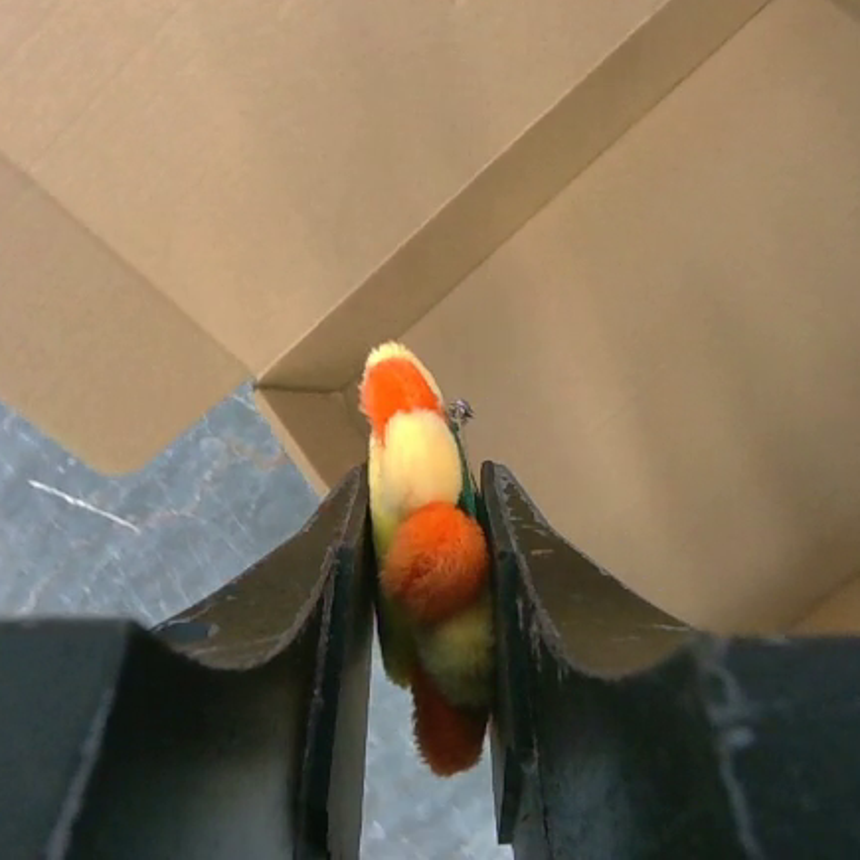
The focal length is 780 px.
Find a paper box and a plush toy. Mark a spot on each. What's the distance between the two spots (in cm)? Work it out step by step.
Paper box: at (694, 188), depth ≈ 29.1 cm
Plush toy: at (435, 627), depth ≈ 10.0 cm
Offset in the image plane ≈ 14.4 cm
Depth offset = 29.1 - 10.0 = 19.1 cm
Distance = sqrt(offset in the image plane^2 + depth offset^2) = sqrt(14.4^2 + 19.1^2) = 23.9 cm
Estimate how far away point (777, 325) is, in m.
0.279
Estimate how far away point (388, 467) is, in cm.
10.6
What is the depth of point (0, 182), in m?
0.230
